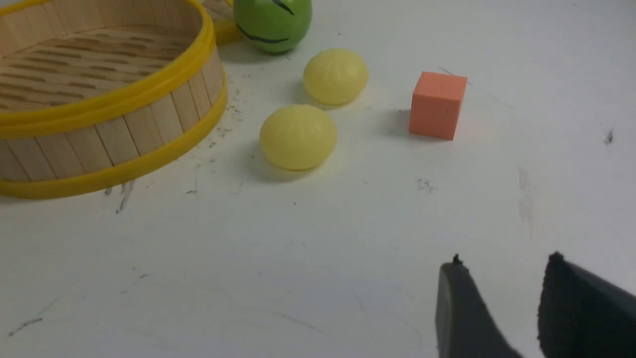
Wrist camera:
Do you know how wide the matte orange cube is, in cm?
The matte orange cube: about 3.5 cm.

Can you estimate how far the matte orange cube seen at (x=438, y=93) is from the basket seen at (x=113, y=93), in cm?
Straight line: 21.9 cm.

